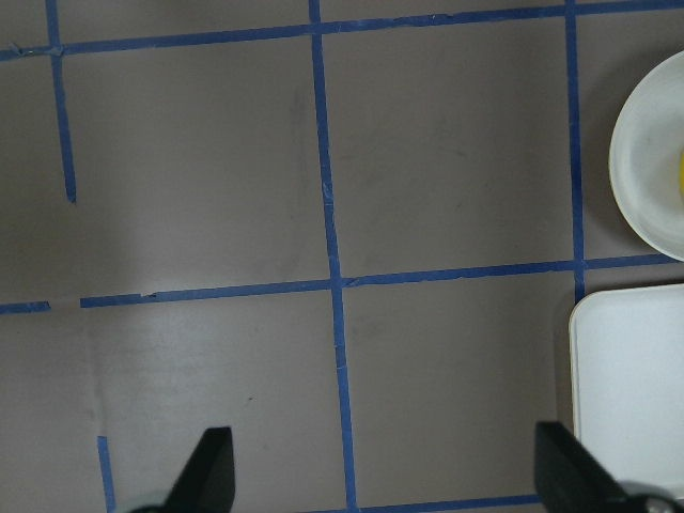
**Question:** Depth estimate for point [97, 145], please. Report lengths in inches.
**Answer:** It's roughly 18.3in from the lens.

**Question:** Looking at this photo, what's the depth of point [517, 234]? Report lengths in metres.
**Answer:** I'd say 0.478m.

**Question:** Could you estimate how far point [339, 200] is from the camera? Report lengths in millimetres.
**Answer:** Point [339, 200] sits about 473mm away.

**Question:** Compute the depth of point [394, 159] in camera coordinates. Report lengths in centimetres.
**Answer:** That's 46.9cm.

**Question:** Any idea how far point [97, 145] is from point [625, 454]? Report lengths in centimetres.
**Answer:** ~60.0cm

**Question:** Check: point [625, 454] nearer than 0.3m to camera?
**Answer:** No.

